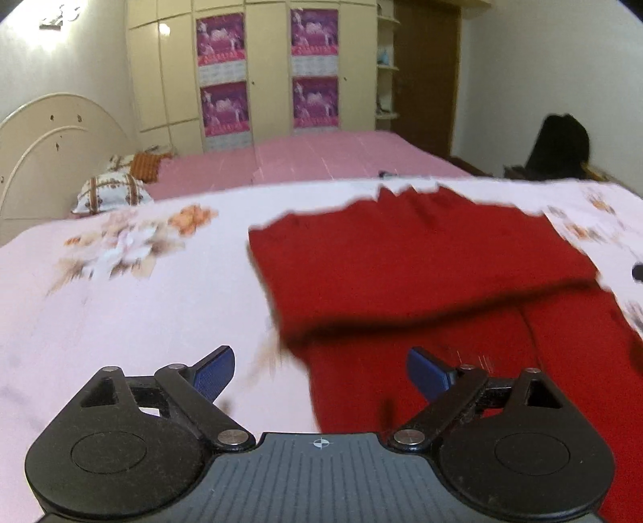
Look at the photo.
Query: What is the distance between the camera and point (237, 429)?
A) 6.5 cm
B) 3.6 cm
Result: A) 6.5 cm
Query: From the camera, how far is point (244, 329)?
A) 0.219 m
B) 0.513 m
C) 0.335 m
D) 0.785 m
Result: A) 0.219 m
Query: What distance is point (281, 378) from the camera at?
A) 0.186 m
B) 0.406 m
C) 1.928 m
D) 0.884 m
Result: A) 0.186 m
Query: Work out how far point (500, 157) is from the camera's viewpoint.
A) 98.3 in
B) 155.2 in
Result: A) 98.3 in
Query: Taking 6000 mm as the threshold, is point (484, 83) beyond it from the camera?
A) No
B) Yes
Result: A) No
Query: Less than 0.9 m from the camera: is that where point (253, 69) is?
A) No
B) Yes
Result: A) No
